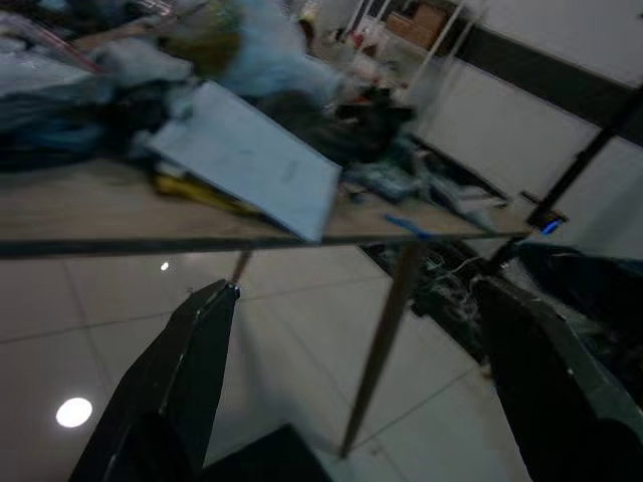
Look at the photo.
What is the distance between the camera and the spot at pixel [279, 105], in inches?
The depth is 17.5 inches.
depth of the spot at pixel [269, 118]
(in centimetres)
About 42.2 centimetres from the camera.
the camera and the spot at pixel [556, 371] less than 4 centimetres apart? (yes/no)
No
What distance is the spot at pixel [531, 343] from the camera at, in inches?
It's roughly 3.2 inches from the lens.
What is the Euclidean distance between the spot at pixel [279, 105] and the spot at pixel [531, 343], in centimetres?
Around 41.0 centimetres, point to point.
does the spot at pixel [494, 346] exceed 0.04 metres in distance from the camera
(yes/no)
Yes
